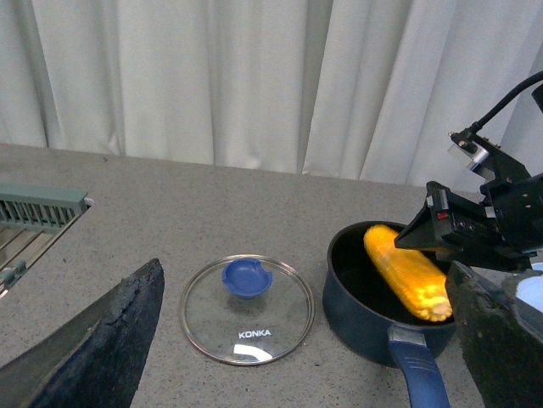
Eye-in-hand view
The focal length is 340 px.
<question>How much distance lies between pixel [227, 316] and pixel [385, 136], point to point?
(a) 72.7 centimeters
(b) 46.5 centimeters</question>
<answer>(b)</answer>
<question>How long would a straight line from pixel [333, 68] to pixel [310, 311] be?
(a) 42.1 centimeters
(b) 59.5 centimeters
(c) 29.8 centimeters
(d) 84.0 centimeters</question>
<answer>(a)</answer>
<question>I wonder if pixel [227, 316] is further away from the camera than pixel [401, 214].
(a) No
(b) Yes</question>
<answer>(a)</answer>
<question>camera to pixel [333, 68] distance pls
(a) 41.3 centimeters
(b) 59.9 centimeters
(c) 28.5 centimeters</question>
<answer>(b)</answer>
